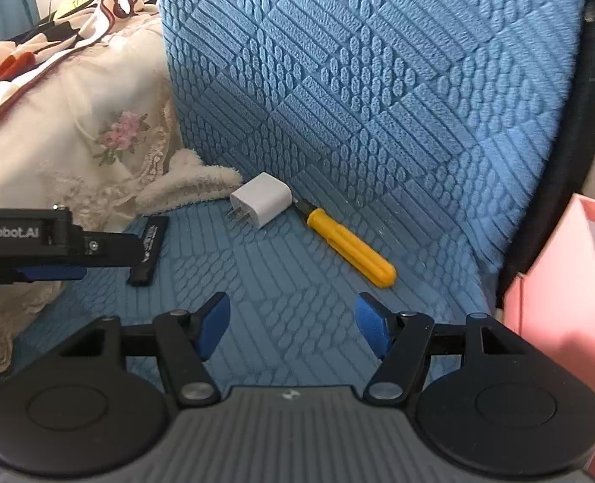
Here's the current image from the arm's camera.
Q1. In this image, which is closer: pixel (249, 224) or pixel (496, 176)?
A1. pixel (496, 176)

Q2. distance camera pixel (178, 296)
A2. about 243 mm

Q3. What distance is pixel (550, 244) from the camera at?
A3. about 162 mm

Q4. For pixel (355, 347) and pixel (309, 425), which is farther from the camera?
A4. pixel (355, 347)

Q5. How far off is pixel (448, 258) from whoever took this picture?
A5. about 242 mm

